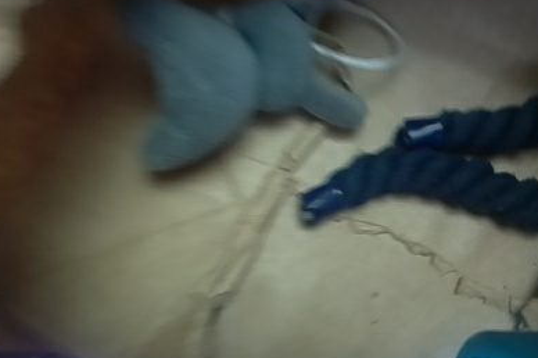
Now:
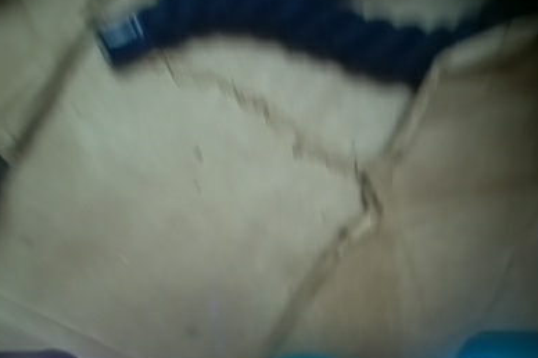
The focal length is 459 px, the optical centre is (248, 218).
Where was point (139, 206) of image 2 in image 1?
[326, 340]
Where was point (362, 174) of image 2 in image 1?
[517, 313]
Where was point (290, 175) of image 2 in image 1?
[454, 313]
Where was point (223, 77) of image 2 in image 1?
[395, 231]
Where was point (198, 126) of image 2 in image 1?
[375, 273]
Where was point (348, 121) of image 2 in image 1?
[501, 266]
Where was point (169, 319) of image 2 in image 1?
out of view
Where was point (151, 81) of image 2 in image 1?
[335, 235]
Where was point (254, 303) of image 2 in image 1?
out of view
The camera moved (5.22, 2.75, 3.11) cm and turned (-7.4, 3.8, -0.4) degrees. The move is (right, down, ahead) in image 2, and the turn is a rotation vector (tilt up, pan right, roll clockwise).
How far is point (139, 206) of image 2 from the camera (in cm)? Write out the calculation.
Same point in image 1: (326, 340)
Lens distortion: small
With the camera's turn undone = (326, 340) rotated by (7.4, -3.8, 0.4) degrees = (293, 278)
Parallax in x = 293 - 139 = 154 px
Pixels from centre = 293 - 248 = 45 px
Depth = (focal length * move right - pixels from centre * move ahead) / parallax = (459 * 5.22 - 45 * 3.11) / 154 = (2395.98 - 139.95) / 154 = 2256.03 / 154 = 14.6 cm
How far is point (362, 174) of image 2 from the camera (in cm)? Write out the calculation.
Same point in image 1: (517, 313)
Lens distortion: too large to triangulate
Depth: about 14.5 cm
